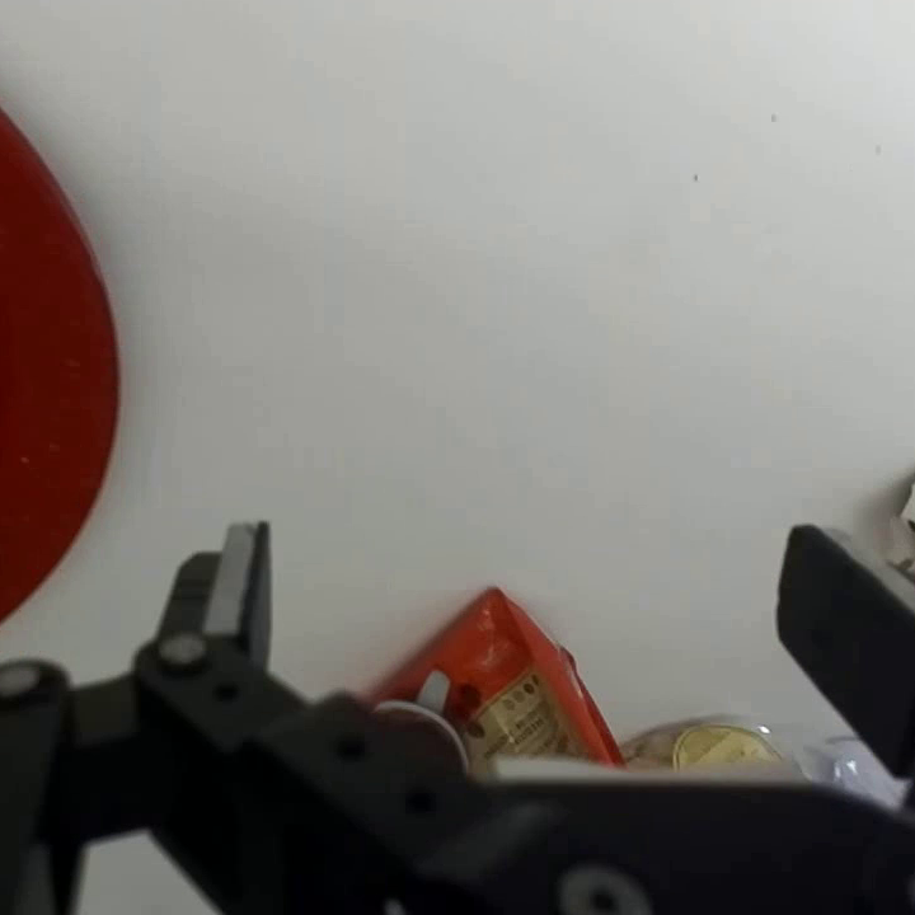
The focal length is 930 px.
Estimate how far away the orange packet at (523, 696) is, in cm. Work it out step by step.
True size ≈ 6.2 cm
Endpoints: (470, 752), (567, 651)
Apparent size = √((567 - 470)² + (752 - 651)²) = 140 px
Depth = focal length · true size / apparent size = 930 · 6.2 / 140 = 41.2 cm
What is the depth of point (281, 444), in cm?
35.7
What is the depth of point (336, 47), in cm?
28.5
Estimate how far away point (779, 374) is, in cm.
41.2
